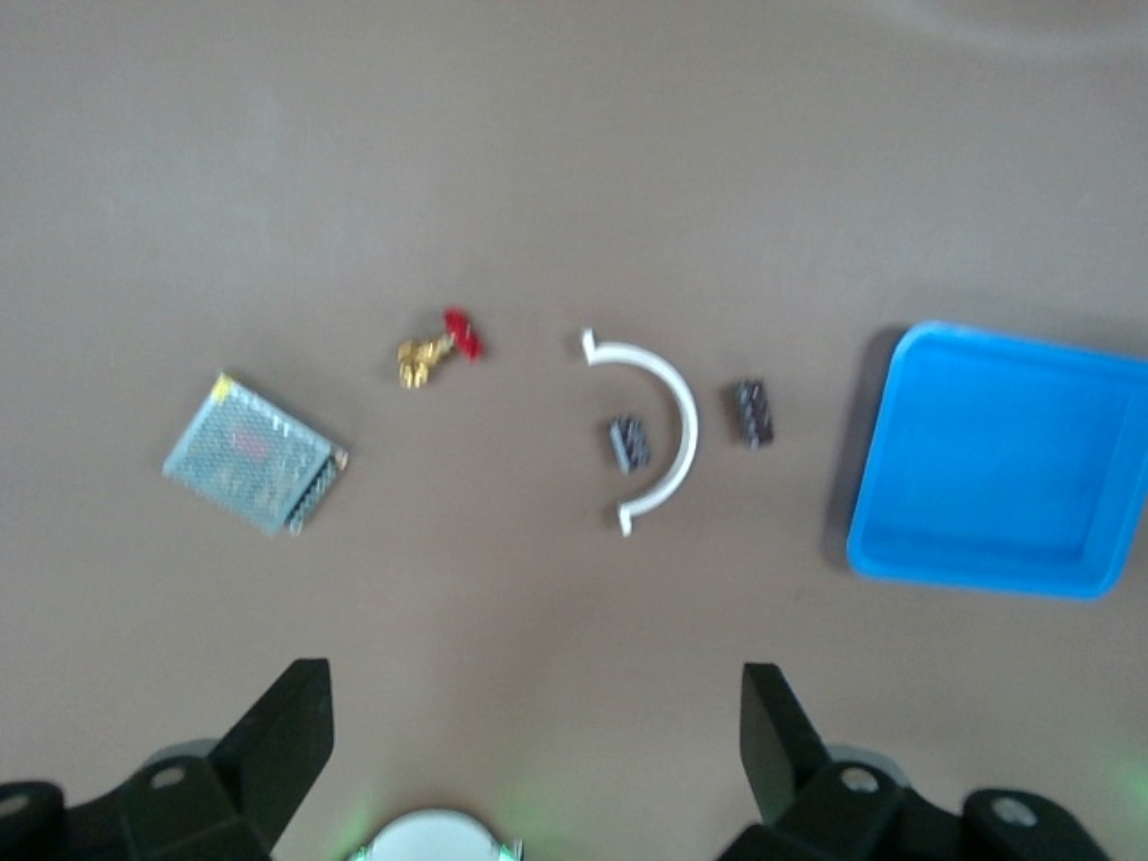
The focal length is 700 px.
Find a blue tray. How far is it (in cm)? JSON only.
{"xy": [1007, 479], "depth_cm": 75.2}
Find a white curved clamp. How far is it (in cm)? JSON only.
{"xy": [600, 354], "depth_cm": 64.3}
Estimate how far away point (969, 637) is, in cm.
78.8
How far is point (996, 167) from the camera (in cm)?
68.4
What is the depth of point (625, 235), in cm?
64.8
